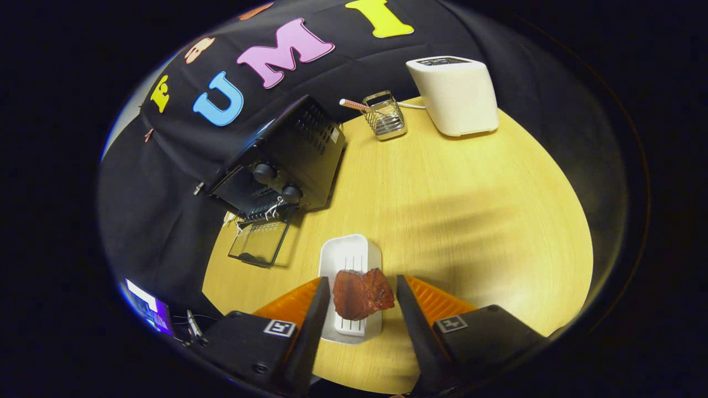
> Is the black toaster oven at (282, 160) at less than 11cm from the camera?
no
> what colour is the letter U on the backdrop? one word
Blue
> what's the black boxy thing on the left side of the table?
It's a toaster oven with its door open and knobs on the front.
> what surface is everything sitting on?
It's all on a light wood-grain tabletop with a curved edge.
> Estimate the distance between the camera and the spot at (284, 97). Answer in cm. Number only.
57.5
